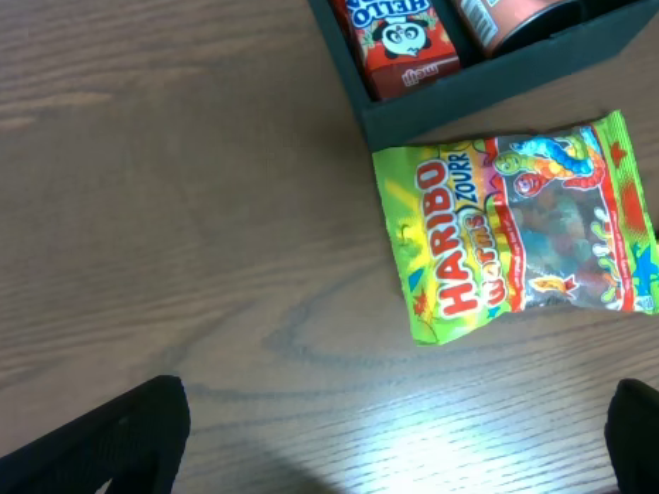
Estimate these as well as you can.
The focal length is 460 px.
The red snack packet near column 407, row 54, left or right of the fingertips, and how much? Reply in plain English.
That's 9 mm right.
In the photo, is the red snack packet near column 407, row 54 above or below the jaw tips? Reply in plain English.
The red snack packet near column 407, row 54 appears above the jaw tips in the photo.
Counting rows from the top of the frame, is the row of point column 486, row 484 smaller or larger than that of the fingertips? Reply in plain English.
The row number is larger for point column 486, row 484.
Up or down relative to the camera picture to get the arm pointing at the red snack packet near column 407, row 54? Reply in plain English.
Go up to aim at the red snack packet near column 407, row 54.
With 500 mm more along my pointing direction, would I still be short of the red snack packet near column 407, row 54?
Nope.
